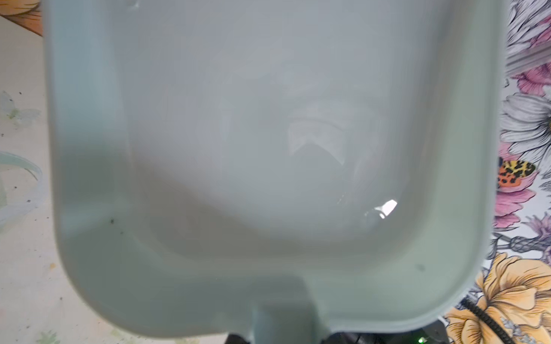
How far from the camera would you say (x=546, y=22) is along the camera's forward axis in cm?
60.3

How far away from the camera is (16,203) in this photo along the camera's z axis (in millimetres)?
312

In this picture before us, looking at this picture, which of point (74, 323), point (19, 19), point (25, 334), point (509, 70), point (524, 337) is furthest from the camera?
point (509, 70)

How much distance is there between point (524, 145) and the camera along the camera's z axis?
0.687 m

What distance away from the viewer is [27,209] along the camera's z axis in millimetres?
318

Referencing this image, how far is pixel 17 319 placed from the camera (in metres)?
0.285

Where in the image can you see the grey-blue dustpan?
(269, 139)

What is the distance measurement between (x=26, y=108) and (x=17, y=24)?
11.9cm

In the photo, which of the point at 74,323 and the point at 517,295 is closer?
the point at 74,323

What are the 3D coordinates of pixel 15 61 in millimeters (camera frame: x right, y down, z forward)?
(-348, -138, 350)

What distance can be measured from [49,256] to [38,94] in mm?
208

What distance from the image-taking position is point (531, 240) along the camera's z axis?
2.134 ft

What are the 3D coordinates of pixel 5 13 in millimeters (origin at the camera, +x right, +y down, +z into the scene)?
(-373, -205, 361)

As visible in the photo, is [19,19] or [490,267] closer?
[19,19]

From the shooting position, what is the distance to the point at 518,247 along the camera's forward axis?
0.660 m

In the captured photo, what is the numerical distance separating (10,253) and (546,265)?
3.487ft

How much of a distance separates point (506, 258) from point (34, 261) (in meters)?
0.990

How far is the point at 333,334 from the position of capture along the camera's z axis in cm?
7.5
